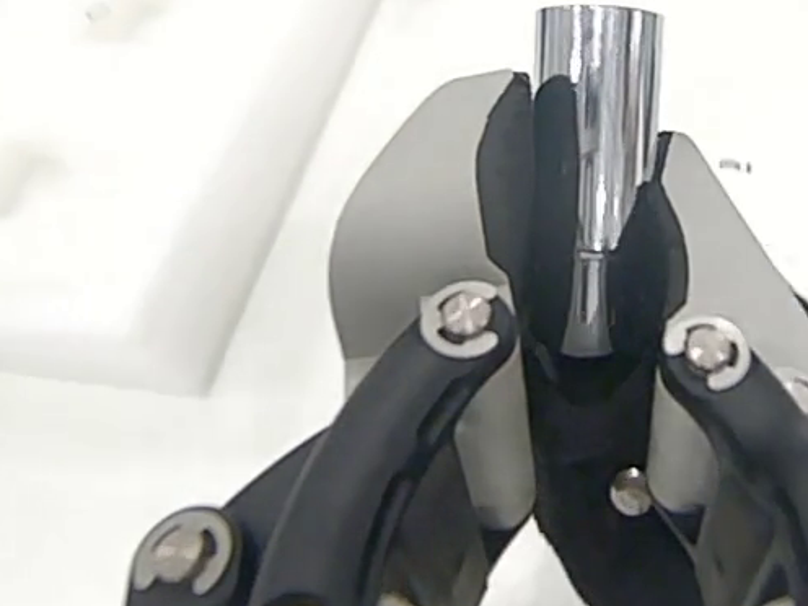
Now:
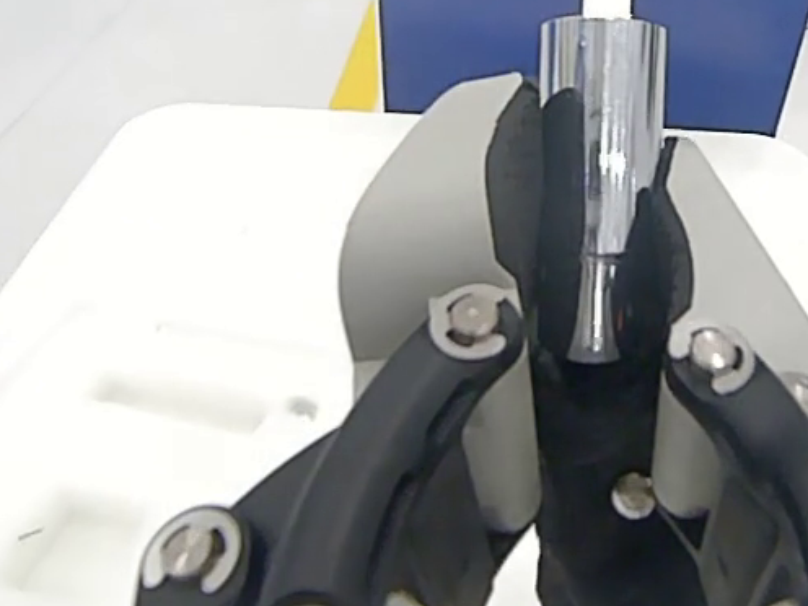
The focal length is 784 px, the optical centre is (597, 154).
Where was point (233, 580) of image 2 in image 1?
on the gripper
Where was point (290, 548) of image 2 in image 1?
on the gripper
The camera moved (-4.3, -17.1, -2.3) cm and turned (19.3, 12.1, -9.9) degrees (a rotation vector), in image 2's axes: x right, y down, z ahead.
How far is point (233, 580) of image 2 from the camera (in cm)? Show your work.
Same point in image 1: it moves with the camera, so can't triangulate
Depth by eye ~ 6.5 cm
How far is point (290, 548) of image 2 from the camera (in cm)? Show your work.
Same point in image 1: it moves with the camera, so can't triangulate
Depth by eye ~ 6.6 cm
